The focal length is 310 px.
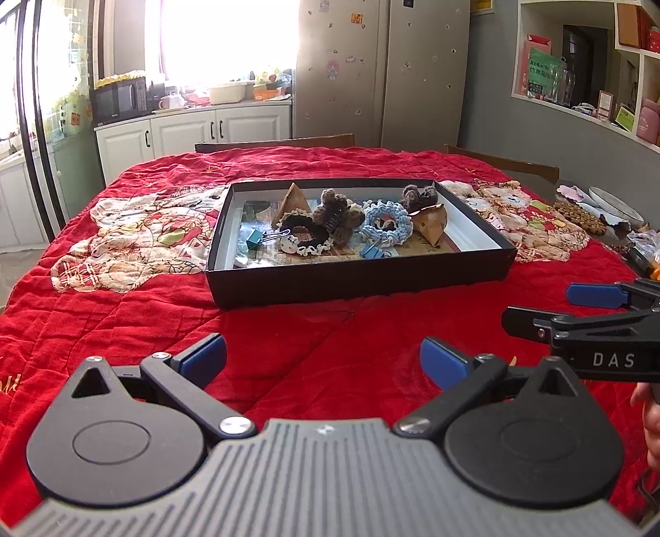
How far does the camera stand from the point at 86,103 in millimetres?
1423

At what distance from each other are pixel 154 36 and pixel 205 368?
98.58 inches

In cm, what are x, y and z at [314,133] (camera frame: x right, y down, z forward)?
(-6.3, -64.2, 143.4)

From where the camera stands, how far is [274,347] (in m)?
0.230

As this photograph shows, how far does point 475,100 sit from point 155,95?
1.966m

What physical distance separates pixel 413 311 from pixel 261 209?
9.84 inches

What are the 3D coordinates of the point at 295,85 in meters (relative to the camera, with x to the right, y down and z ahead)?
(-0.151, -0.843, 1.287)

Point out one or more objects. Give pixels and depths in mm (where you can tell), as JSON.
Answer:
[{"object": "shallow black box", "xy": [354, 279], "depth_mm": 267}, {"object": "black lace-edged scrunchie", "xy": [303, 238]}, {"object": "red quilt", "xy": [123, 313], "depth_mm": 245}, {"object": "blue crocheted ring", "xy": [385, 223]}]

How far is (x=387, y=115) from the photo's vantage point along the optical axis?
4.640 feet

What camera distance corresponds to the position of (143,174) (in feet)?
1.839

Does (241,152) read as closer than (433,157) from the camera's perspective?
Yes

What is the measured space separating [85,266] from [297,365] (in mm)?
301

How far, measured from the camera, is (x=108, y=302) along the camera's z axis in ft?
0.838

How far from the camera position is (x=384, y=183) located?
450 mm

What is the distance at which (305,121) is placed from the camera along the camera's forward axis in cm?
139.6

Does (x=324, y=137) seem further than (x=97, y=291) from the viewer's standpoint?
Yes

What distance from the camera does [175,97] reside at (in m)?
1.592

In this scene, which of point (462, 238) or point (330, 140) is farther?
point (330, 140)
